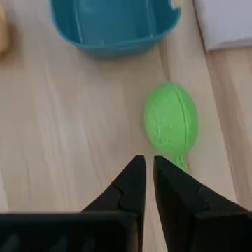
1. From the camera, how far is the teal container at column 115, row 27? Measure in cm. Reply in plain English.
23.7 cm from the camera.
2. From the camera, how far is the point at column 213, row 10? Measure in cm. Reply in plain English.
22.8 cm from the camera.
3. From the camera, how far is the point at column 177, row 237? Measure in cm. Reply in plain English.
7.2 cm from the camera.
